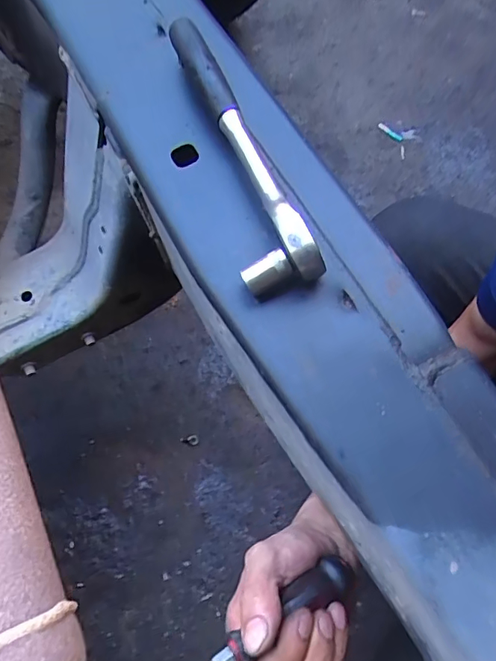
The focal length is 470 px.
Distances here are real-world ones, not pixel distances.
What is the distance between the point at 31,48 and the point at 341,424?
50.1cm

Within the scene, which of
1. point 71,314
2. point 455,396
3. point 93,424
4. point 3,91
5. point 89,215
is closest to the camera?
point 455,396

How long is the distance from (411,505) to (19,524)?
8.74 inches

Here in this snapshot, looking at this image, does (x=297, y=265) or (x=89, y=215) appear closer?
(x=297, y=265)

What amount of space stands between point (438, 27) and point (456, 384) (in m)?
1.238

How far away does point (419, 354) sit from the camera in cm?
24.8

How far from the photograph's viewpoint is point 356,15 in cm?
120.9

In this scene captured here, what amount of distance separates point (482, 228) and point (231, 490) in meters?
0.526

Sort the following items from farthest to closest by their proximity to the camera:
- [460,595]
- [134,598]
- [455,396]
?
[134,598], [455,396], [460,595]

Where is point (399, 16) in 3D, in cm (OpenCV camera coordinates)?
(38.3, -79.8, 118.7)

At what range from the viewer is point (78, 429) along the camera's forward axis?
79.0cm

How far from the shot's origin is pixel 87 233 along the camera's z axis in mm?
425

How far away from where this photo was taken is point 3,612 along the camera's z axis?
0.825 feet

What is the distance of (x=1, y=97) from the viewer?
97.9cm

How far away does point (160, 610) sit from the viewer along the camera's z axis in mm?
693

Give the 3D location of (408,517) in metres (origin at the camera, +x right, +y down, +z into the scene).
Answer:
(0.074, 0.086, 0.216)

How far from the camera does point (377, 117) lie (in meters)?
1.055

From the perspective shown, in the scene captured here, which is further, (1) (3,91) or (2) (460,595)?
(1) (3,91)

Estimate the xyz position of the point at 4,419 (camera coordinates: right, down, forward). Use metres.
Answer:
(-0.164, 0.060, 0.316)

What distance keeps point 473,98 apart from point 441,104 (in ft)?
0.240

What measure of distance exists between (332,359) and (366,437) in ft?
0.143

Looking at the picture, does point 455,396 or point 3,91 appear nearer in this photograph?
point 455,396

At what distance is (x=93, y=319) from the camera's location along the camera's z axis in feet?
1.546
